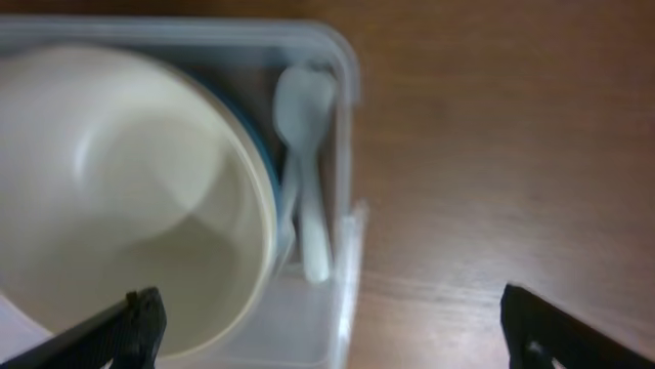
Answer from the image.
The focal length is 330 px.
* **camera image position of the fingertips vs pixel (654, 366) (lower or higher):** higher
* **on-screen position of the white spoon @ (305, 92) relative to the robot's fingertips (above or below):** above
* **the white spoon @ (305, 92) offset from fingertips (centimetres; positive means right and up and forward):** -1.3, +3.4, +15.2
